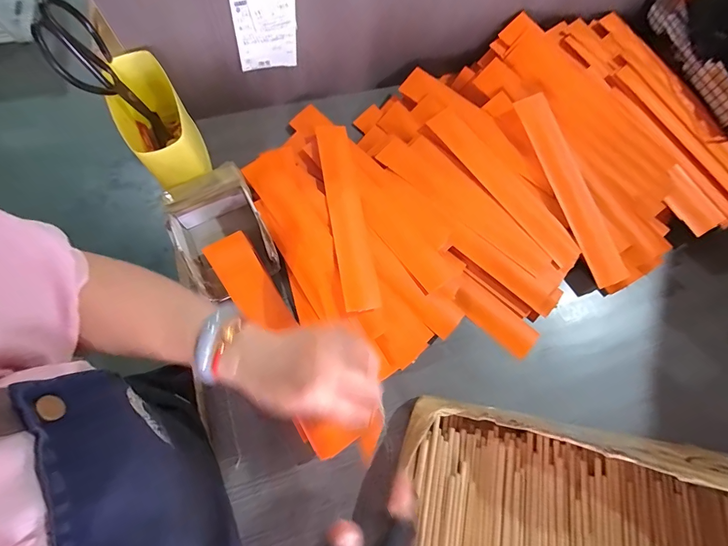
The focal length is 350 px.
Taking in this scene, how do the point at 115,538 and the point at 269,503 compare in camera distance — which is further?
the point at 269,503

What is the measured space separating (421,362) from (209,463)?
25.4cm

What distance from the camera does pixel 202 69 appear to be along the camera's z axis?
47.6cm

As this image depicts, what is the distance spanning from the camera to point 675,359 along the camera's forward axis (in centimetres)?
46.2

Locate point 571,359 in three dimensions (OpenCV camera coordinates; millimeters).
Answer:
(270, 114, 459)

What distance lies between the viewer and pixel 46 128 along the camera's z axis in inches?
47.30

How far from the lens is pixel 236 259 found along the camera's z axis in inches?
17.33

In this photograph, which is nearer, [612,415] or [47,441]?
[47,441]

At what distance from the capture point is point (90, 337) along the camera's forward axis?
0.292m

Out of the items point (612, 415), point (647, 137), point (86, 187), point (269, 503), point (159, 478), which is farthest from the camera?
point (86, 187)

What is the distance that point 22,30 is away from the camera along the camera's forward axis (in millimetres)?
1548

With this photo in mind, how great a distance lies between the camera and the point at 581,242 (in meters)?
0.471

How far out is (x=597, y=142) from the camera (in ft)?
1.585

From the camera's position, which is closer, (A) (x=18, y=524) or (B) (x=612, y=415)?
(A) (x=18, y=524)

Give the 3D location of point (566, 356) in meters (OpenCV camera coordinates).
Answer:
(0.264, 0.110, 0.459)

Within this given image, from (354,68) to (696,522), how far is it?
2.223 ft

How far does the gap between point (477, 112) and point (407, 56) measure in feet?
0.475

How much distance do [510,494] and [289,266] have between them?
35.4 centimetres

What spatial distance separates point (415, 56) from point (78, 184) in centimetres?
129.7

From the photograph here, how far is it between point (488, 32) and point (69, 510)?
709 mm

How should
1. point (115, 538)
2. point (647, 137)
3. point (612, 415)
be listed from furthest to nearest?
point (647, 137) → point (612, 415) → point (115, 538)

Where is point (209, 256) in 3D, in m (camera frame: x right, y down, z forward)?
(-0.194, -0.020, 0.444)

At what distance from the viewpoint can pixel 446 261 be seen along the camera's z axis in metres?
0.468
